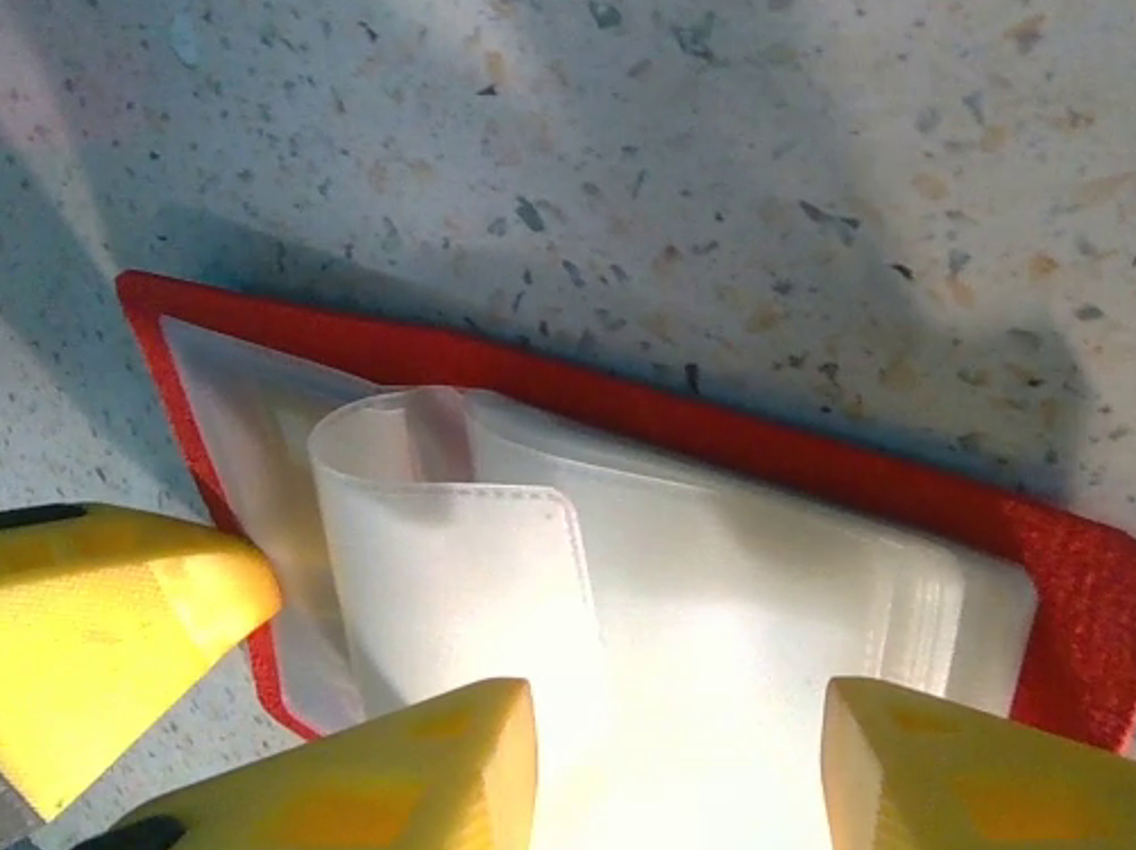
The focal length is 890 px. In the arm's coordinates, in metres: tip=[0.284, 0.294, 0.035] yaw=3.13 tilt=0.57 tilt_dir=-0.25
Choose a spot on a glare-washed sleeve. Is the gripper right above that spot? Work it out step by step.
Glare-washed sleeve: pixel (685, 567)
Going straight down, the gripper lands at: (755, 641)
Offset right in the picture ≈ -0.009 m
Offset up in the picture ≈ 0.007 m
Picture right, in the arm's axes = (cos(yaw), sin(yaw)) = (cos(3.13), sin(3.13)) = (-1.000, 0.012)
Picture up, in the arm's axes = (-sin(yaw), cos(yaw)) = (-0.012, -1.000)
Move = offset right · picture right + offset up · picture up = -0.009 · (-1.000, 0.012) + 0.007 · (-0.012, -1.000) = (0.009, -0.007) m
New position = tip + move = (0.284, 0.294) + (0.009, -0.007) = (0.293, 0.287) m
Length of the move = √(0.009² + (-0.007)²) = 0.011 m
Lined up (within 0.02 m)? 0.011 < 0.02, so yes
